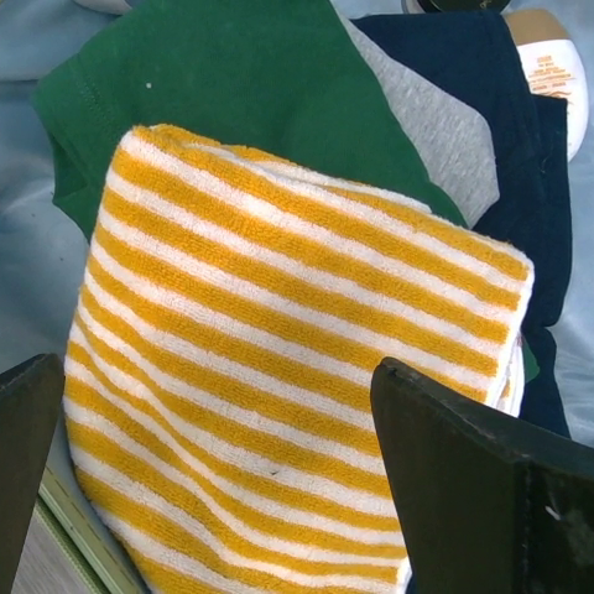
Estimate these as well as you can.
<question>If a hook dragged the navy garment at <453, 46> horizontally until it lined up with the picture's centre, would it move left or right?</question>
<answer>left</answer>
<question>If the grey garment at <446, 129> must leave the photo by the nearest side, which way does it travel, left or right?</question>
<answer>right</answer>
